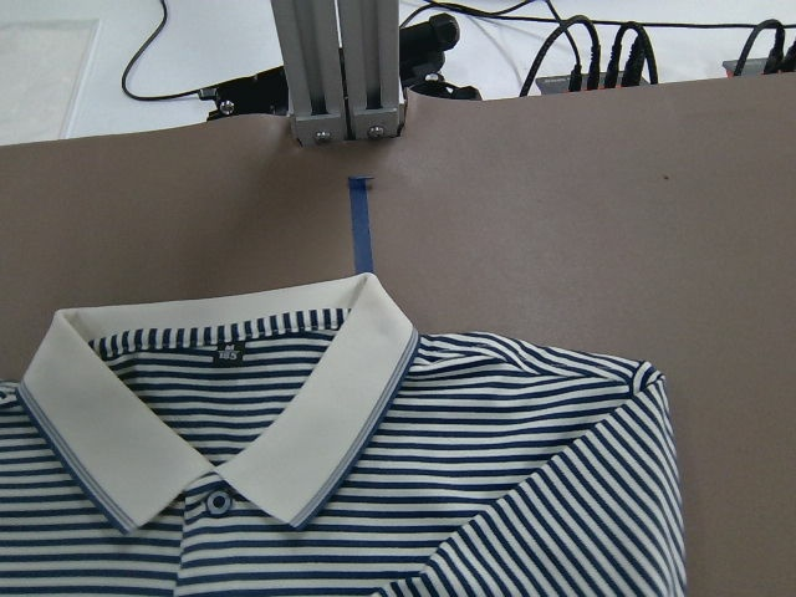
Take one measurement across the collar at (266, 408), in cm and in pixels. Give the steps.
Physical size ≈ 16.3 cm
Opposite edges: (44, 435), (393, 393)
Apparent size = √((393 − 44)² + (435 − 393)²) = 352 px
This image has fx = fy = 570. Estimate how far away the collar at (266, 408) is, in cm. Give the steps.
Distance = focal length × physical size / apparent size = 570 × 16.3 / 352 = 26.4 cm
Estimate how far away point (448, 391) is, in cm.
28.0
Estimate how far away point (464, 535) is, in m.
0.245
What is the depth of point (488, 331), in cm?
30.2
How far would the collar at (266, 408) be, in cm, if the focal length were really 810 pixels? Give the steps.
Distance = focal length × physical size / apparent size = 810 × 16.3 / 352 = 37.5 cm
